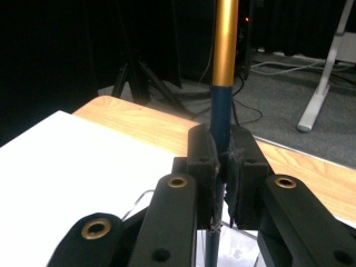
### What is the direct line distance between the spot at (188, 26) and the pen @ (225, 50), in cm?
about 136.0 centimeters

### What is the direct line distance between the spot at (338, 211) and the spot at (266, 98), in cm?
about 135.5 centimeters

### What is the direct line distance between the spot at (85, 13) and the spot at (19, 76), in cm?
about 41.8 centimeters

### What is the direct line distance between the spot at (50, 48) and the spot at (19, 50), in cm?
about 12.8 centimeters

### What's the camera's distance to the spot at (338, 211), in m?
about 0.269 meters

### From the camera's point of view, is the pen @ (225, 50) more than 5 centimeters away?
yes

